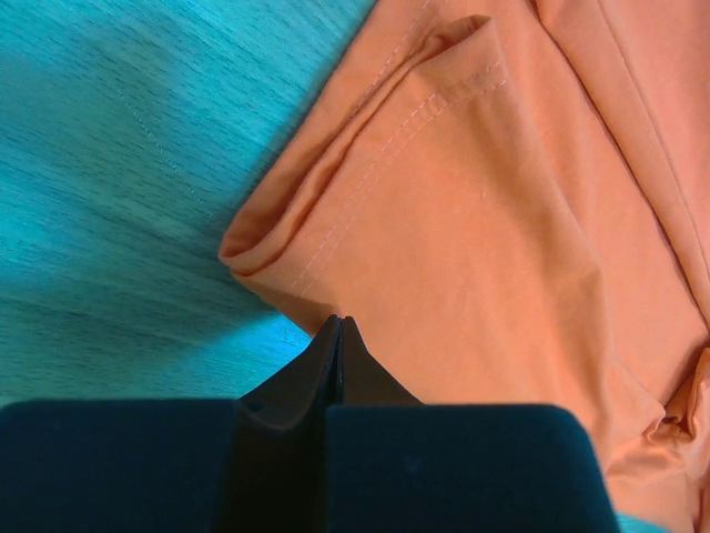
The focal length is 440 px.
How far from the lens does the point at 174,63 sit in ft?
0.363

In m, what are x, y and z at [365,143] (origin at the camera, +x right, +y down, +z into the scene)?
(0.002, -0.040, 0.136)

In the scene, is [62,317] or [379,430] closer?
[379,430]

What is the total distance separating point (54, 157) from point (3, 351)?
5.5cm

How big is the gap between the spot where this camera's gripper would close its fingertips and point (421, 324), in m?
0.043

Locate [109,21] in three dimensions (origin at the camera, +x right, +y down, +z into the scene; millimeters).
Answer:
(-59, -59, 101)

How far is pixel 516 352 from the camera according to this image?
0.701 feet

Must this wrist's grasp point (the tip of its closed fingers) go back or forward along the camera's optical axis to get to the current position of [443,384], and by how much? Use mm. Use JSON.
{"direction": "forward", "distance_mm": 48}

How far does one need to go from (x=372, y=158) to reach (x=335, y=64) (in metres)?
0.030

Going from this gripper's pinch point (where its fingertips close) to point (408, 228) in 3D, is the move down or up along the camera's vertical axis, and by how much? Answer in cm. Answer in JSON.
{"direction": "up", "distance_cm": 3.2}

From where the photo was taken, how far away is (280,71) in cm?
12.3

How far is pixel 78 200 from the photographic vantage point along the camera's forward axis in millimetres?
112

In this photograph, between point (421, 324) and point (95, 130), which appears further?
point (421, 324)

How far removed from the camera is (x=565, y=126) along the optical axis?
0.177 metres

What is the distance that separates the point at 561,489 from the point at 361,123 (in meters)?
0.123

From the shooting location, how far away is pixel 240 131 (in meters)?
0.124

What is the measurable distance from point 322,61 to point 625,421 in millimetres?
304

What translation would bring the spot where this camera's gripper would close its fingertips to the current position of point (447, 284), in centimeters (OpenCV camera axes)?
(4.2, -1.1, 2.8)

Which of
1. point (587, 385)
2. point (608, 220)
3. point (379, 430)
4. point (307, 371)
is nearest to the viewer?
point (379, 430)

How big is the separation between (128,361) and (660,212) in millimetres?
259

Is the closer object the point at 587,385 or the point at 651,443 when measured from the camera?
the point at 587,385

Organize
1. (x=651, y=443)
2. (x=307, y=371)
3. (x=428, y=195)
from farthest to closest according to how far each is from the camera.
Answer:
1. (x=651, y=443)
2. (x=428, y=195)
3. (x=307, y=371)

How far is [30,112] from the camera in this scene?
0.331ft

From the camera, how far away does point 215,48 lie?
0.114 m

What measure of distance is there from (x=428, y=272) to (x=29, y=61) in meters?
0.134

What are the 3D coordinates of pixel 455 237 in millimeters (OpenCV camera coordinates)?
(38, -14, 170)

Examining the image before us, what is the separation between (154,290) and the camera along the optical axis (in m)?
0.129
